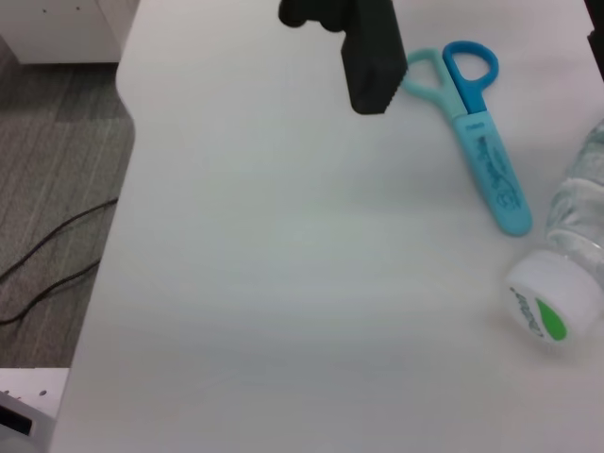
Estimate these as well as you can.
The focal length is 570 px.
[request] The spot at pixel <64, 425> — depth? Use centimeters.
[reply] 23.5 cm from the camera.
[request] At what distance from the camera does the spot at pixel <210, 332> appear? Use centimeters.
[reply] 24.7 cm from the camera.
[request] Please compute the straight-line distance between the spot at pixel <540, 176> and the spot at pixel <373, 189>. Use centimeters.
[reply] Around 7.6 cm, point to point.
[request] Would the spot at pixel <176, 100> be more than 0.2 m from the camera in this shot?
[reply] Yes
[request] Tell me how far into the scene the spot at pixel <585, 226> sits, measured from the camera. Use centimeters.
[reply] Depth: 19.8 cm.
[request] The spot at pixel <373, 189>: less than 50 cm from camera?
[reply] Yes
